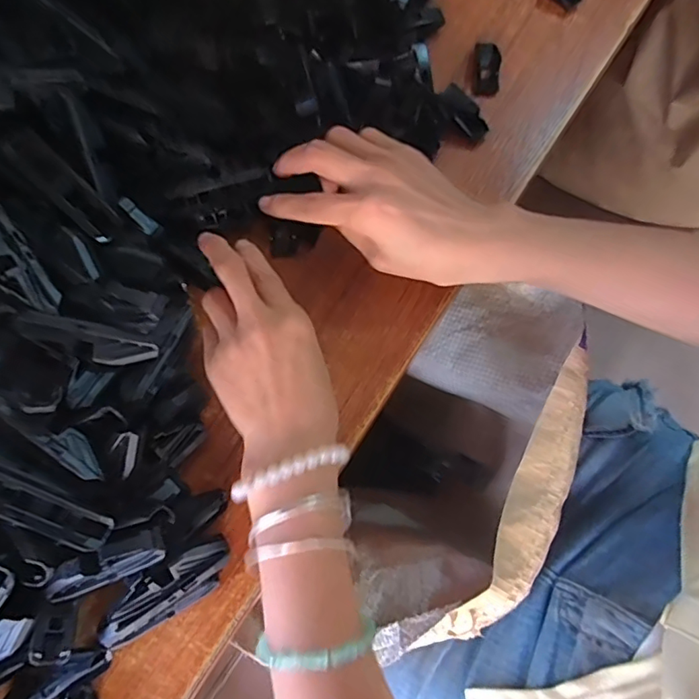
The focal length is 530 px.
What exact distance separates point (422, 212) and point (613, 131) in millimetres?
606

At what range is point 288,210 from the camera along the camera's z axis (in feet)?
1.084

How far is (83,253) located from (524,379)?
33.9cm

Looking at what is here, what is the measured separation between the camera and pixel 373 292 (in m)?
0.371

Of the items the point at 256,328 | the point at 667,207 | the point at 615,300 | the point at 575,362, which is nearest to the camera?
the point at 256,328

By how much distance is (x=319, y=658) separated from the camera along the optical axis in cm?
24.6

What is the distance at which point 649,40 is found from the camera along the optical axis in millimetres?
649

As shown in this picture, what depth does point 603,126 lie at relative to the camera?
2.509 ft

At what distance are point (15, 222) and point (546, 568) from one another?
0.437m

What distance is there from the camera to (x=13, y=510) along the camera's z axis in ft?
0.904

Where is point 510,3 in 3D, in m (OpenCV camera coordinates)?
(0.126, -0.270, 0.425)

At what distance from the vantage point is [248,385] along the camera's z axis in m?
0.292

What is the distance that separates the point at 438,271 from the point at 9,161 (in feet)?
0.838

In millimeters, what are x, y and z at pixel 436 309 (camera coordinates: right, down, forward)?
(60, -27, 364)

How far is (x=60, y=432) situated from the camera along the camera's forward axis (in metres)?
0.288

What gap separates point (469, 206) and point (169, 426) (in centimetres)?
22.7

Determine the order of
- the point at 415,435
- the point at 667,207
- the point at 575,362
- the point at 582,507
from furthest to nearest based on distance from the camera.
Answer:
the point at 667,207 → the point at 415,435 → the point at 582,507 → the point at 575,362

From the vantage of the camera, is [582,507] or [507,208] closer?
[507,208]

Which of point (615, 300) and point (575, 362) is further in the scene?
point (575, 362)

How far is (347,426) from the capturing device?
34.6 cm

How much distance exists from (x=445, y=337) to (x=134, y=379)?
0.947ft

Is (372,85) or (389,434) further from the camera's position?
(389,434)

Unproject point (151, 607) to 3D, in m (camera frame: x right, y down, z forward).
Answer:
(-0.112, 0.146, 0.294)
